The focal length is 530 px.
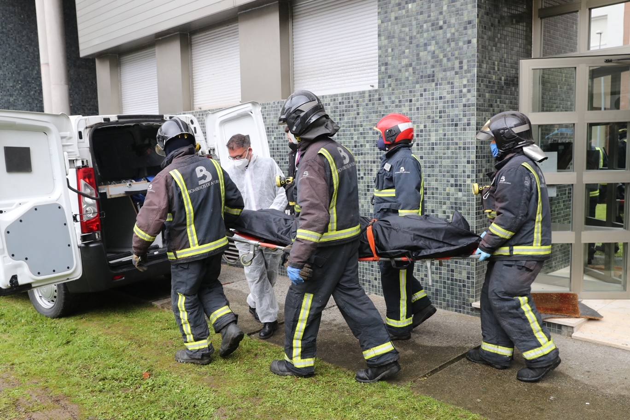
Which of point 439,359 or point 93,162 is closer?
point 439,359

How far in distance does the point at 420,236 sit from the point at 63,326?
3.75 meters

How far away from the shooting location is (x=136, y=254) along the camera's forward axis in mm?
4207

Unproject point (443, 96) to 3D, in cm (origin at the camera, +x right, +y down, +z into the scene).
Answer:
(128, -113, 529)

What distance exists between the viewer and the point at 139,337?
4.95 m

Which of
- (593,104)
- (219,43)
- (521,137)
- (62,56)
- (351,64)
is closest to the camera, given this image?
(521,137)

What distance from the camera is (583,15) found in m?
5.24

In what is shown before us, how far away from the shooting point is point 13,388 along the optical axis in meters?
3.93

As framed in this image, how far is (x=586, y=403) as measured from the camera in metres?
3.49

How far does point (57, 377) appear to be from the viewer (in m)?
4.11

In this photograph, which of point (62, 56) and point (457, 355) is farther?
point (62, 56)

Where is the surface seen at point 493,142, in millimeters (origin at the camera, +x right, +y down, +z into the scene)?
(1361, -510, 4035)

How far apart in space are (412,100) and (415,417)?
333cm

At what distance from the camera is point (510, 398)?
11.8 ft

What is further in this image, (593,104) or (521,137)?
(593,104)

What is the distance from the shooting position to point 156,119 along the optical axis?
19.5ft

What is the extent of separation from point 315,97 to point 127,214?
4.19m

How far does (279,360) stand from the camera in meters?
4.11

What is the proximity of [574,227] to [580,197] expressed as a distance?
308 mm

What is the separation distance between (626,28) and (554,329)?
2.94 meters

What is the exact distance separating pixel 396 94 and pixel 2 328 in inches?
184

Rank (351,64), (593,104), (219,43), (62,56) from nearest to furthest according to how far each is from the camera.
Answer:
(593,104) → (351,64) → (219,43) → (62,56)

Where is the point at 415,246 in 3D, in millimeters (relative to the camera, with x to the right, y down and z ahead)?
(714, 258, 3777)
